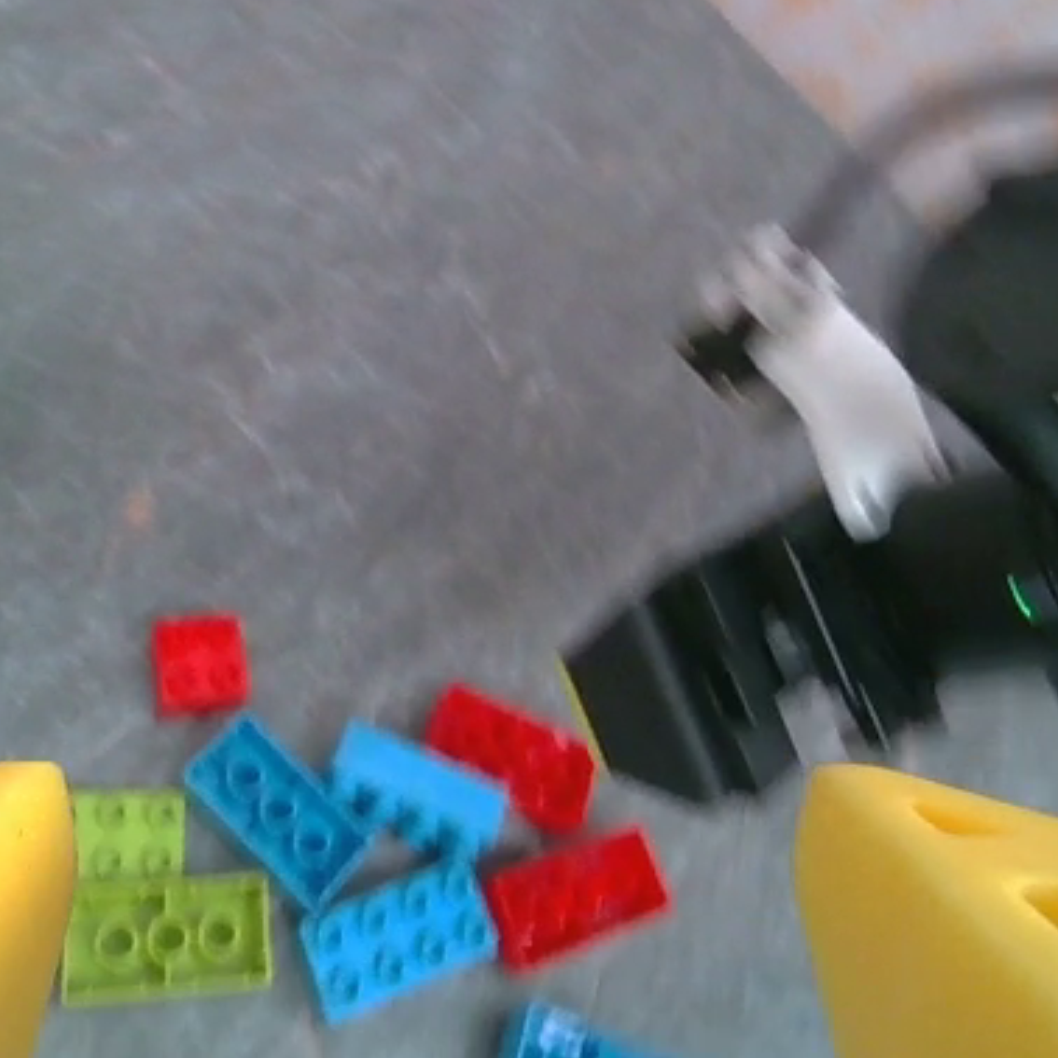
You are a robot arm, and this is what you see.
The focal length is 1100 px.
1. Does moving the lime green studded plastic brick at (146, 936) a short way to the right in the image take it farther from the small light blue lego at (404, 787)?
no
2. Suppose the camera faces due south. Is the lime green studded plastic brick at (146, 936) on the west or east side of the small light blue lego at (404, 787)?
east
3. In normalised coordinates running from -1 at the left edge to +1 at the right edge, is the long light blue lego at (247, 779)'s horizontal coordinate negative or positive?
negative
